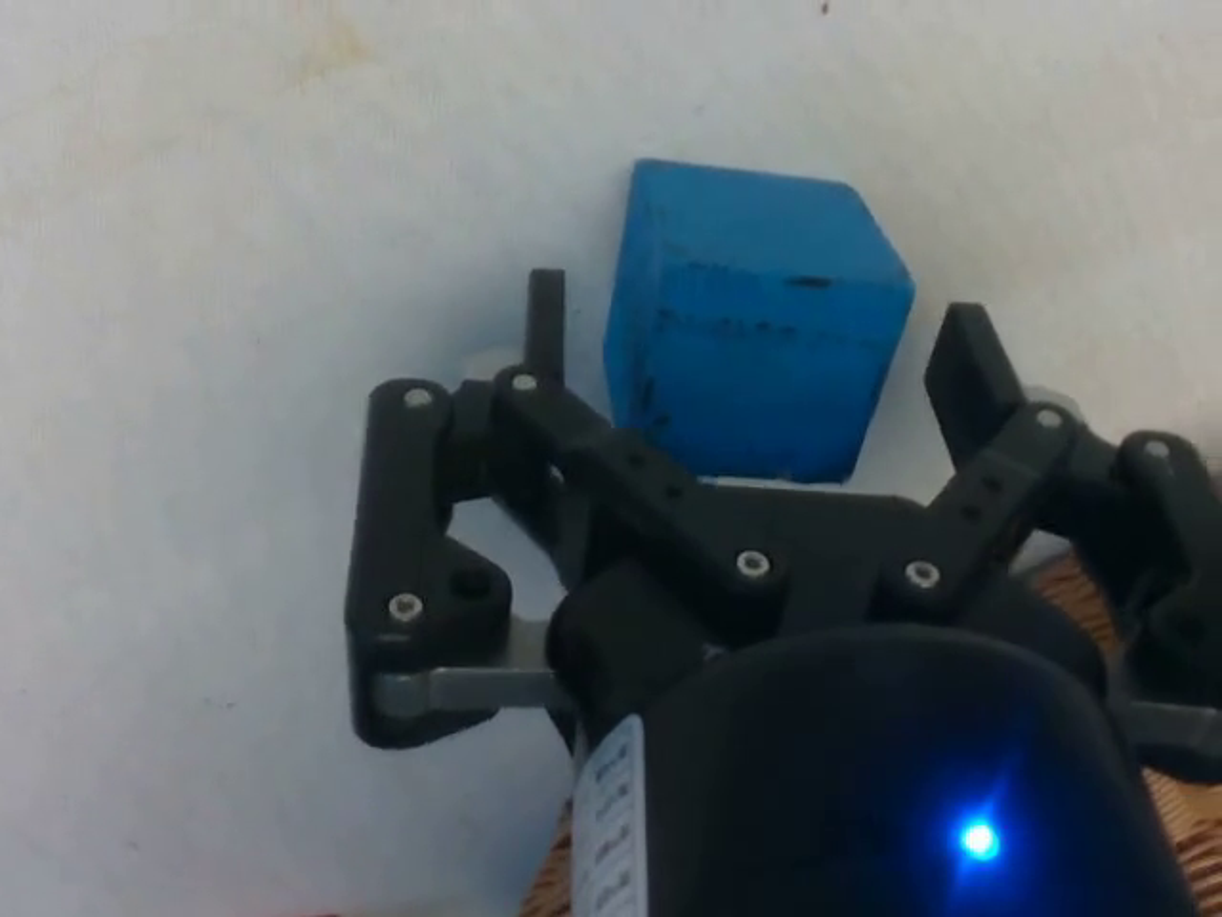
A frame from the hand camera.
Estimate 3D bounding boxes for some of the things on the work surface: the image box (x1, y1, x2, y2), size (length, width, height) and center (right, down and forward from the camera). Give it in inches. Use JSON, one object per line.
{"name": "blue cube", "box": [603, 160, 915, 481], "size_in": [2.0, 1.9, 2.0], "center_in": [1.0, -1.2, 9.7]}

